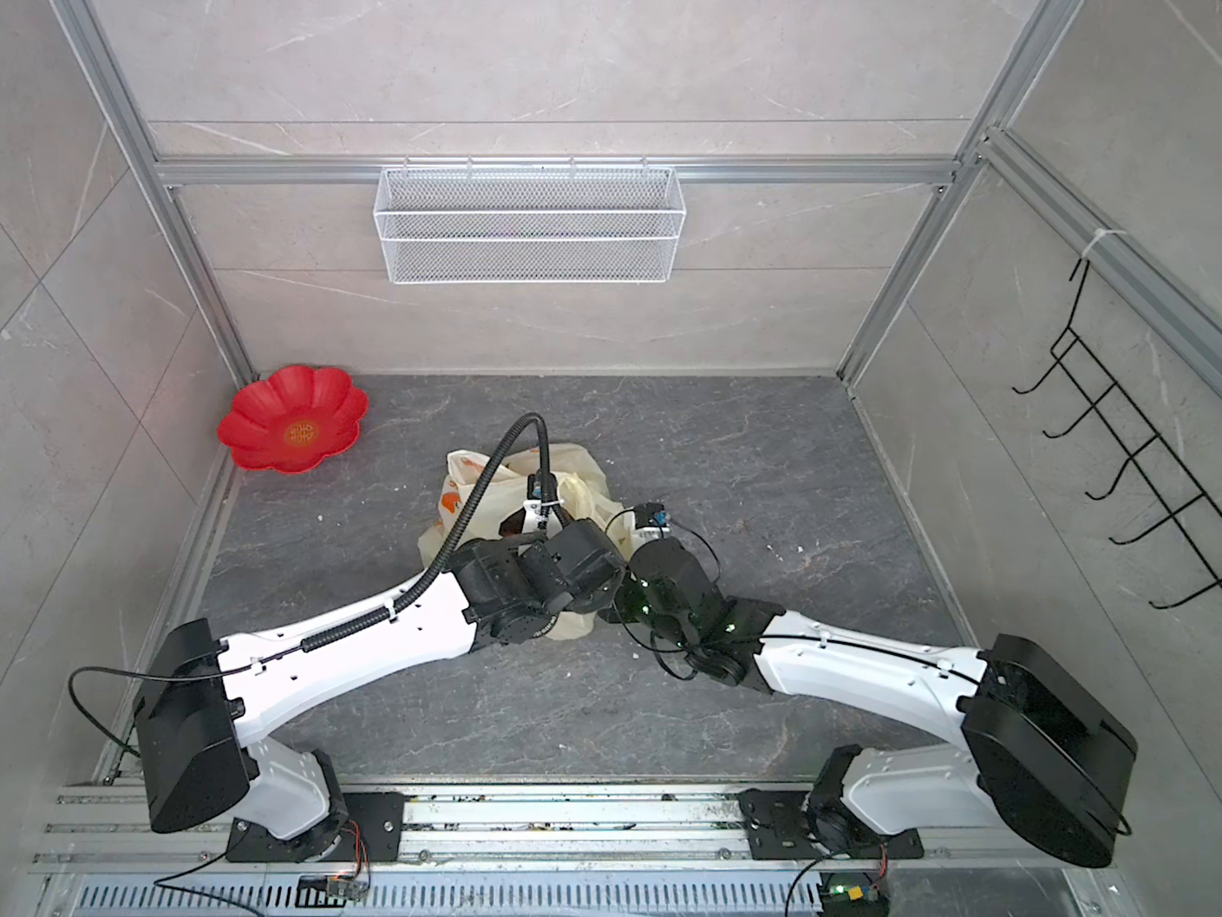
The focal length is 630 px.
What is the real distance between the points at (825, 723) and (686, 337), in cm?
67.7
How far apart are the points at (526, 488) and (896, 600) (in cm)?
63.4
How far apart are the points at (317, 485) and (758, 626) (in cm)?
74.3
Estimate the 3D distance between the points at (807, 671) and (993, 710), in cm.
14.6
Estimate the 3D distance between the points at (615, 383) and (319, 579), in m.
0.638
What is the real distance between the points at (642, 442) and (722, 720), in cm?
47.1
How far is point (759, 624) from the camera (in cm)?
61.7
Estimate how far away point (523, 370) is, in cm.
125.6
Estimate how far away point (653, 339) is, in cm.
120.9
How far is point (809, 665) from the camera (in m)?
0.554
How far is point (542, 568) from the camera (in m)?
0.561
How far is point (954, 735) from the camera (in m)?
0.467
